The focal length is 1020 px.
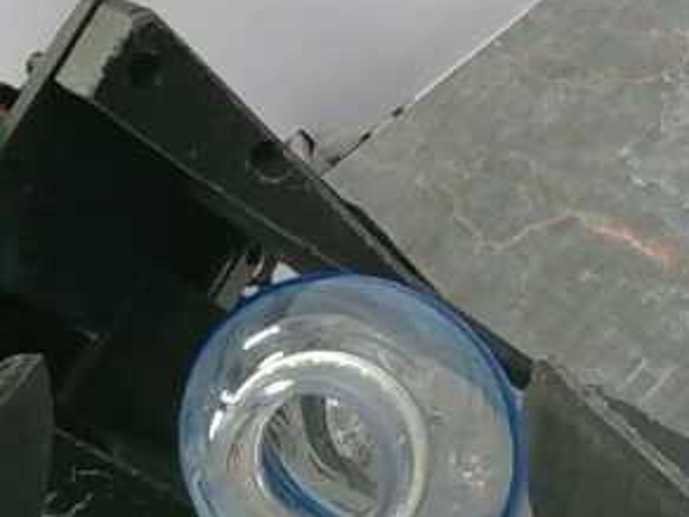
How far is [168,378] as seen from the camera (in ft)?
0.798

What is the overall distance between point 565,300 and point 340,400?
12.89 inches

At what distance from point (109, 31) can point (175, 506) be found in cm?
9.5

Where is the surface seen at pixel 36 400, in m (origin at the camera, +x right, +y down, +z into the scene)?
(-0.042, 0.019, 0.137)

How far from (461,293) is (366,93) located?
30.5 centimetres

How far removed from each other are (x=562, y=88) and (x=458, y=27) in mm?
200

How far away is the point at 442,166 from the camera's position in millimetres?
621

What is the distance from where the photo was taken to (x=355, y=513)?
0.164 meters

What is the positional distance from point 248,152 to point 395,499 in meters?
0.083

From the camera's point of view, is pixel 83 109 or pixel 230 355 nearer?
pixel 230 355

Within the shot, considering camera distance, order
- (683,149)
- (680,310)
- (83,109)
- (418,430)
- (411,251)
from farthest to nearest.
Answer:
(411,251) > (683,149) > (680,310) > (83,109) > (418,430)

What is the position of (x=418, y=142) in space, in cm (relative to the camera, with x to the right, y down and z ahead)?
(4.7, -7.4, 66.0)

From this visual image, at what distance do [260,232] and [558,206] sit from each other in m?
0.325

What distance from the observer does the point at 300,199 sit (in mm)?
212

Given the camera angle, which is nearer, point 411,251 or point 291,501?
point 291,501

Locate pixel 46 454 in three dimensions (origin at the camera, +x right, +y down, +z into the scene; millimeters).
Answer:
(-43, 28, 143)

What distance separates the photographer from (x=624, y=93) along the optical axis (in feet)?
1.790

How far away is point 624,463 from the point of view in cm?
10.5

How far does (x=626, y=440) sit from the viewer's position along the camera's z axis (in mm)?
107

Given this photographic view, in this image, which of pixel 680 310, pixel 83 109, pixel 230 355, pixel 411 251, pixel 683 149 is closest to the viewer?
pixel 230 355

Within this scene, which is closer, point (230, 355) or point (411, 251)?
point (230, 355)

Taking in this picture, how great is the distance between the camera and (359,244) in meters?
0.215

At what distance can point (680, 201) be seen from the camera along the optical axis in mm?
462
